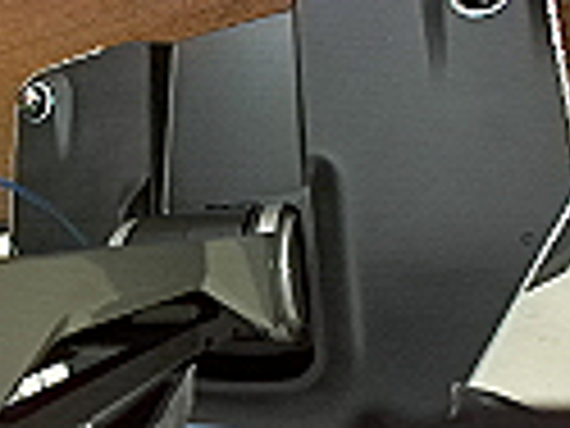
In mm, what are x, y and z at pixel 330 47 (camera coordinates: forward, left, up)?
(427, -46, 171)

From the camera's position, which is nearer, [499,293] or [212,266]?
[212,266]

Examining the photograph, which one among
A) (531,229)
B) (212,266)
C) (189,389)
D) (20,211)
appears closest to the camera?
(189,389)

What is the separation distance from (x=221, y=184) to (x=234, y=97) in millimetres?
109

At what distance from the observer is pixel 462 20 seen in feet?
1.29

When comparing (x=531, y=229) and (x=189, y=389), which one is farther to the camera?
(x=531, y=229)

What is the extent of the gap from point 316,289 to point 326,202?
8.4 cm

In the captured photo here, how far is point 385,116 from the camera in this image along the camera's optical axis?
403 mm

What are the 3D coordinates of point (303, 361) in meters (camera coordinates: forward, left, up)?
(0.381, -0.016, -0.137)

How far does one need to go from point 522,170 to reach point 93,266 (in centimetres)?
35.3

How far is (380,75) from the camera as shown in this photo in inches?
16.15

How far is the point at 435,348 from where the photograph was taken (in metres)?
0.37

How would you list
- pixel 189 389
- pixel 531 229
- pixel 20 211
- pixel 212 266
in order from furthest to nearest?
pixel 20 211, pixel 531 229, pixel 212 266, pixel 189 389

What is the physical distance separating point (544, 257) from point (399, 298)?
12.3 cm

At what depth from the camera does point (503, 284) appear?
0.36m

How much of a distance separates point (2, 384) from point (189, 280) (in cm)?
10.4

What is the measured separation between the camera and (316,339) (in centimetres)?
38.2

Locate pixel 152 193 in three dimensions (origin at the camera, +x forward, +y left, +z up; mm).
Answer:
(479, 157, 24)

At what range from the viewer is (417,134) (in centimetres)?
39.5

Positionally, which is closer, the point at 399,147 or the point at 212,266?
the point at 212,266

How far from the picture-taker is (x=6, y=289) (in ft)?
0.44

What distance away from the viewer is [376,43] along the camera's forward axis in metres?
0.41

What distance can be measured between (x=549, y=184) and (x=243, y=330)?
282 millimetres
